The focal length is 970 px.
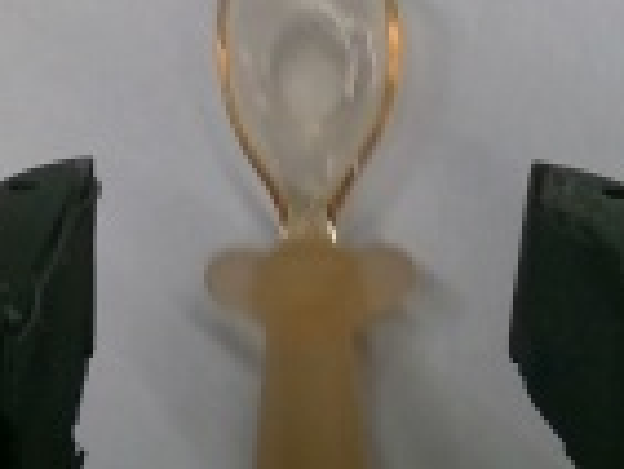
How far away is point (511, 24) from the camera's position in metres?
0.15

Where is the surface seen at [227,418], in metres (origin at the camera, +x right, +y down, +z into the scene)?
(-0.011, 0.024, 0.128)

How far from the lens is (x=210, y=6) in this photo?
15.3cm

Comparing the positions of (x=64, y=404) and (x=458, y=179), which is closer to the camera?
(x=64, y=404)

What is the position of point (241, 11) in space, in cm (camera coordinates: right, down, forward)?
(-1.2, -3.6, 15.2)

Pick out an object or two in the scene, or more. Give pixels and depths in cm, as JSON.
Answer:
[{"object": "spoon", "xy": [303, 50], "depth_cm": 15.0}]

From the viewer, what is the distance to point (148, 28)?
152 mm

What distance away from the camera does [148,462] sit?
0.13m

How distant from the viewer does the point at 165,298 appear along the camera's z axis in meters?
0.13

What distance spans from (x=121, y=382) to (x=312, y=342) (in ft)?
0.09

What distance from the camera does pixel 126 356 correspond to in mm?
131

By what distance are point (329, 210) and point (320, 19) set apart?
0.110 feet

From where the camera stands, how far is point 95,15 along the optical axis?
153mm

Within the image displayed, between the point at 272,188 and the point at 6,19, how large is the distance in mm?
55

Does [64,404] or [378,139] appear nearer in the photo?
[64,404]

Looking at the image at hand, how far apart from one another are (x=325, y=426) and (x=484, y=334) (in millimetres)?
27

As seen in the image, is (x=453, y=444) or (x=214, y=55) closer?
(x=453, y=444)

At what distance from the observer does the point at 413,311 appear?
13.4 centimetres
